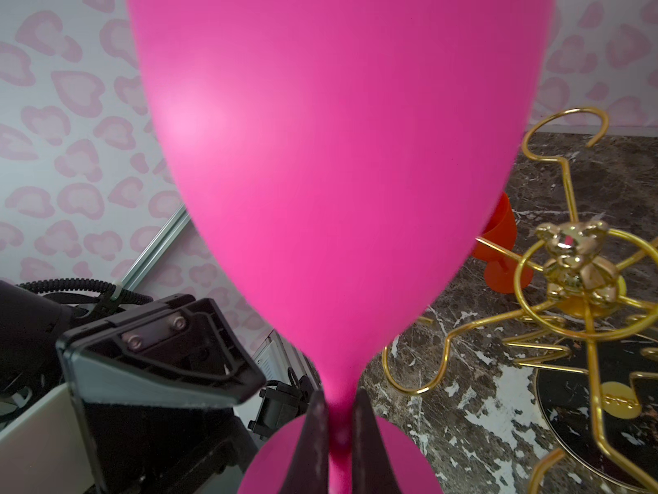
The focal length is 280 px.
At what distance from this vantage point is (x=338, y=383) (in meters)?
0.078

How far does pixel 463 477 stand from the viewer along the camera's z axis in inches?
2.64

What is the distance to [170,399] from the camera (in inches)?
4.44

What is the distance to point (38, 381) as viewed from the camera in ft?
0.552

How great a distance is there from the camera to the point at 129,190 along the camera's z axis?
58.9 cm

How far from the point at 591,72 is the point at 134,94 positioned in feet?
2.714

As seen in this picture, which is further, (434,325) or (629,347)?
(434,325)

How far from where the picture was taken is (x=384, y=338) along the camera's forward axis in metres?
0.074

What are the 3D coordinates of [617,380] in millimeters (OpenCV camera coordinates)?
(333, 144, 307)

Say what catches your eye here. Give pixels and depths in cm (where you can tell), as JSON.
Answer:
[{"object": "gold rack", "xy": [573, 256], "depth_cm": 13.4}, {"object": "glass", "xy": [329, 171]}]

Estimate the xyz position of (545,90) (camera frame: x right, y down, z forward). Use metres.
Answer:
(0.435, -0.293, 0.542)

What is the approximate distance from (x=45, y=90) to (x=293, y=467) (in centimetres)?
71.7

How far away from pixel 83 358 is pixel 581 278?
237 millimetres

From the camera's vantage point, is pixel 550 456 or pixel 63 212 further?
pixel 63 212

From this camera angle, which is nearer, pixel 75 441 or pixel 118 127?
pixel 75 441

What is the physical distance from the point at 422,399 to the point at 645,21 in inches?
23.90

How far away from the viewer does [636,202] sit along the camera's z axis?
399 millimetres

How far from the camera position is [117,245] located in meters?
0.613
